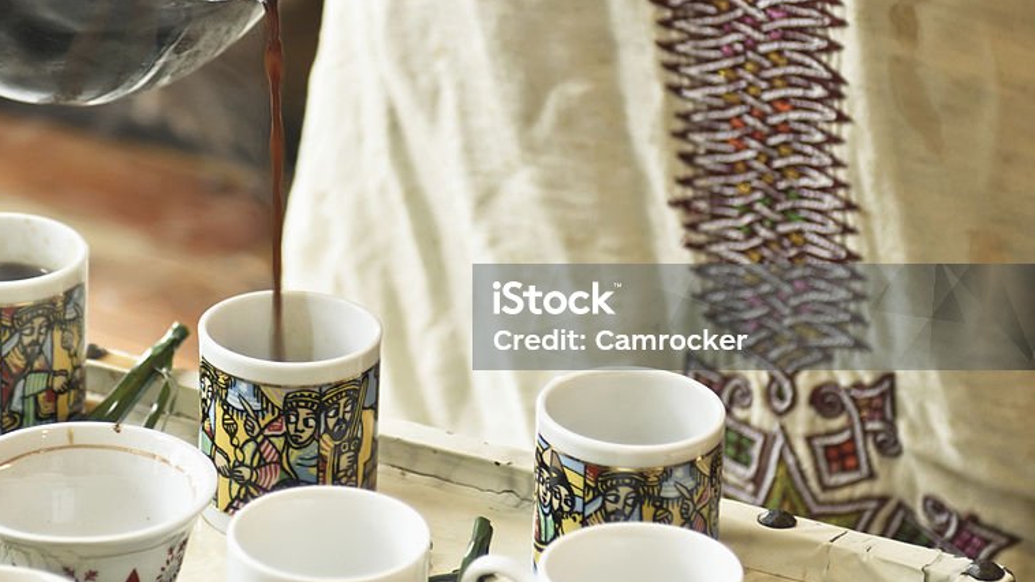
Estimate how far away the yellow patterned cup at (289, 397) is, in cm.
107.7
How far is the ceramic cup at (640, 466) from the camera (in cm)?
104.2
